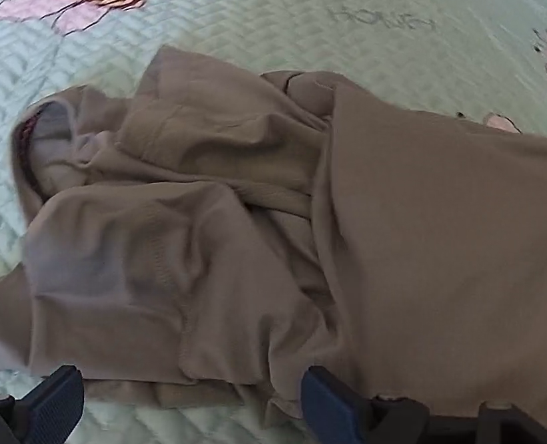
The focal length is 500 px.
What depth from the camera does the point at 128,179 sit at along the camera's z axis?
0.744 ft

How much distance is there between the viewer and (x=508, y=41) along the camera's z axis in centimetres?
49.7

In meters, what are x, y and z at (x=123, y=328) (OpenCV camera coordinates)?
(-0.061, 0.043, 0.192)

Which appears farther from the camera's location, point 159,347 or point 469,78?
point 469,78

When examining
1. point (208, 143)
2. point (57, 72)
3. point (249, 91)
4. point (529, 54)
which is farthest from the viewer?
point (529, 54)

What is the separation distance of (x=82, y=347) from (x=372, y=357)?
11.3 centimetres

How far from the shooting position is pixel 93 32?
0.356 m

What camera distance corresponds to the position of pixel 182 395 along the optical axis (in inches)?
7.58

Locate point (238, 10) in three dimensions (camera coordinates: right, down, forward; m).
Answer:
(-0.026, -0.187, 0.410)

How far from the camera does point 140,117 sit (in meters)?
0.226

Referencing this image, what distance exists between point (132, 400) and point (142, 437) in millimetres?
16

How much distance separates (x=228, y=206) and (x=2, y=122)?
0.178 metres

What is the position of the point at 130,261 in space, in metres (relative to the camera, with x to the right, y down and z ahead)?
(-0.055, 0.015, 0.186)

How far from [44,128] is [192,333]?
0.145 m

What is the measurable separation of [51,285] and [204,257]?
63mm

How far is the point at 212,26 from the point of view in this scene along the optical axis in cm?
38.3

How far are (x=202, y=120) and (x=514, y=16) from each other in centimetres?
53.1

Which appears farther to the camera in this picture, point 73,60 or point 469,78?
point 469,78

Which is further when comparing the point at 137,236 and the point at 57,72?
the point at 57,72

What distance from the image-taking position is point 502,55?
0.466m

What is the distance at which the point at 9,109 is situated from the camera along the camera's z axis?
0.285 meters

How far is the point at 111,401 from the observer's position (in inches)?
7.21

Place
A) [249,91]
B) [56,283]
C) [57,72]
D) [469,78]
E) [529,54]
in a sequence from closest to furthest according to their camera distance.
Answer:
1. [56,283]
2. [249,91]
3. [57,72]
4. [469,78]
5. [529,54]
